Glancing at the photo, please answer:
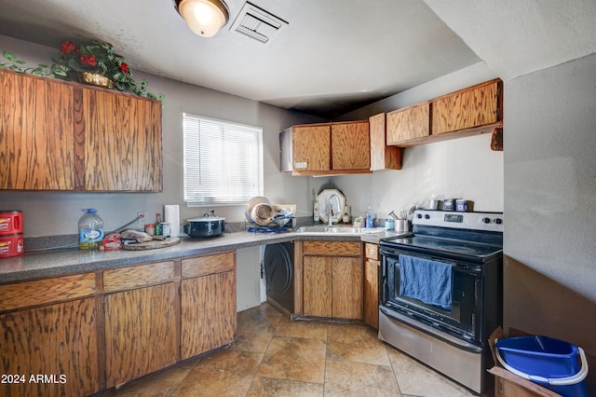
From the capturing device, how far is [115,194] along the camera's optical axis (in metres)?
2.12

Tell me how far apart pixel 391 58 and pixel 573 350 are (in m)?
2.24

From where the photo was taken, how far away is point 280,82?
2533 millimetres

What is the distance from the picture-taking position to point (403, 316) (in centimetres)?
201

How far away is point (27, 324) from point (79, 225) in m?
0.80

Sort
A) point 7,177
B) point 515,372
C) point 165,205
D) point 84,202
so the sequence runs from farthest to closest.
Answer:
point 165,205 > point 84,202 > point 7,177 > point 515,372

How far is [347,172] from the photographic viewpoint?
2957mm

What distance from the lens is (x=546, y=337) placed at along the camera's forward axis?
4.66 feet

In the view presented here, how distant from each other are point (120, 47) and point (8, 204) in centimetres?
142

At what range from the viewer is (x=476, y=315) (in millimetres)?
1595

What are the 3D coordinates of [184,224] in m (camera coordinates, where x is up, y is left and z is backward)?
(-0.26, 1.16, -2.49)

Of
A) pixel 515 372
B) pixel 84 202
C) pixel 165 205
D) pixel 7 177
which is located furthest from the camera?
pixel 165 205

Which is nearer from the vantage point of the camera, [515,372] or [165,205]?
[515,372]

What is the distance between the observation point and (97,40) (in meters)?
1.81

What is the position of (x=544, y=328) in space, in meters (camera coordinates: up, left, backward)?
(-0.80, -1.53, -1.50)

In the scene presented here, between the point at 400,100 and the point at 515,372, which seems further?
the point at 400,100

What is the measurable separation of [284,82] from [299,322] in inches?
99.5

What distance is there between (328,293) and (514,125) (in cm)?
205

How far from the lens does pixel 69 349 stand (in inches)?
57.8

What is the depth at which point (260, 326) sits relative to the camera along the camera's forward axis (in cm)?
252

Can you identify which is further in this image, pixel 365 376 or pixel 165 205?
pixel 165 205

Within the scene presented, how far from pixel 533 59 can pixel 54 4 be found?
2.88 metres

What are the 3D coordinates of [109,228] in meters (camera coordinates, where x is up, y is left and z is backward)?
(-0.26, 1.63, -2.11)
